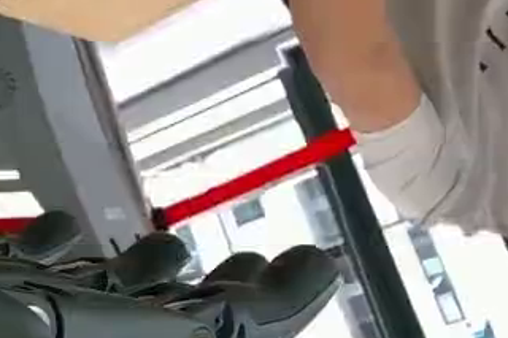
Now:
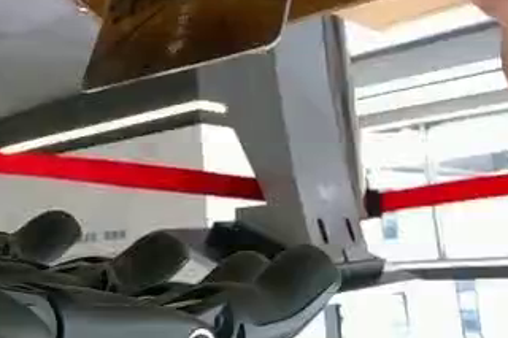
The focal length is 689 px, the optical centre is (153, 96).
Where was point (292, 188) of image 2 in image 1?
[83, 214]
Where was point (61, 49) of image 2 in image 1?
out of view
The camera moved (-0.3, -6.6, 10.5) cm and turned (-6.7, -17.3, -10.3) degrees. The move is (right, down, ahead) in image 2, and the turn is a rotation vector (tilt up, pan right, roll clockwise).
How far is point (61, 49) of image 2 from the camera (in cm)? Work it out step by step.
In image 1: out of view, so can't triangulate
Depth ≈ 312.9 cm
